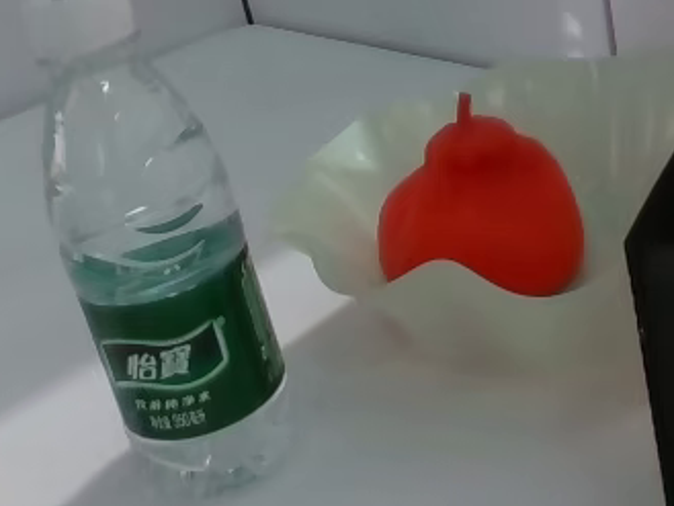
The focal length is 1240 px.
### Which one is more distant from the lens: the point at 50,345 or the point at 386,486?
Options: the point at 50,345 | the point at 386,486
the point at 50,345

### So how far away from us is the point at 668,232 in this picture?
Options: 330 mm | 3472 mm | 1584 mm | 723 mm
330 mm

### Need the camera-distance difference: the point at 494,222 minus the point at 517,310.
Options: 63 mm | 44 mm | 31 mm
63 mm

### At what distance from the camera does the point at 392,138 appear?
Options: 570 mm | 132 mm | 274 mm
570 mm

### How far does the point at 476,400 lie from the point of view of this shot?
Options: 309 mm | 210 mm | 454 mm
454 mm

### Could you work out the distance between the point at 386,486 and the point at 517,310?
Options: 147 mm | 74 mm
74 mm

